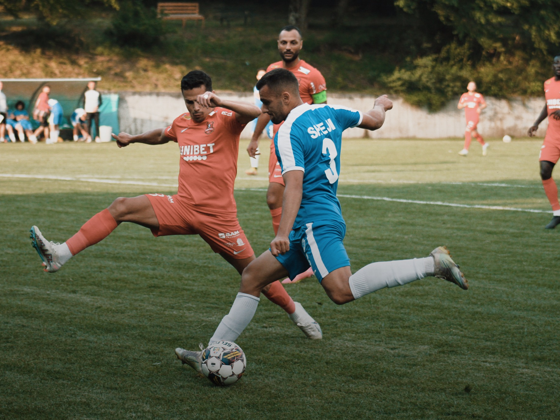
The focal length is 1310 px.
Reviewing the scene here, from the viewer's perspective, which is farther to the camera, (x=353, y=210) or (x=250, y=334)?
(x=353, y=210)

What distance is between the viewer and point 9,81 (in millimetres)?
52166

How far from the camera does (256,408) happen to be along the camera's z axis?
689cm

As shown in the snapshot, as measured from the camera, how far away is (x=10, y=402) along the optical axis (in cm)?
675

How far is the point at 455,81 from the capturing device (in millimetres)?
70547

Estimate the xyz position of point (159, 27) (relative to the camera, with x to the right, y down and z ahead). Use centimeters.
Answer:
(-649, -987, 7059)

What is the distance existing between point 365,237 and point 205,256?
296 cm

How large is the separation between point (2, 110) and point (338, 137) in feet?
136

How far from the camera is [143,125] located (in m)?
58.4

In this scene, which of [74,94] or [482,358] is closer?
[482,358]

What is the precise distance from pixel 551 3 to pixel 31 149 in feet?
145

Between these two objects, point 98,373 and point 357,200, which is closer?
point 98,373

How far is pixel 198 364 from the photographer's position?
7.70 m

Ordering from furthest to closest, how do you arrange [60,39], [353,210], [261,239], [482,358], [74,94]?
[60,39]
[74,94]
[353,210]
[261,239]
[482,358]

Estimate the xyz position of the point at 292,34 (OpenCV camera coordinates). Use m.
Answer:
(0.12, -1.80, 13.40)

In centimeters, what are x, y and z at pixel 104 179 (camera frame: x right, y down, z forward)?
(-358, -62, 2673)

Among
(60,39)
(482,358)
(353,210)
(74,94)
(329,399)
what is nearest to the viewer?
(329,399)

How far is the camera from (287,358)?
8.41 m

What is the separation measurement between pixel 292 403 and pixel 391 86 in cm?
6514

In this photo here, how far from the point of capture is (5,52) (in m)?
66.7

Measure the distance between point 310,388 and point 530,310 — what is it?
372 cm

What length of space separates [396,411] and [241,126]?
3.04 metres

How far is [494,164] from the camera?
3694 centimetres
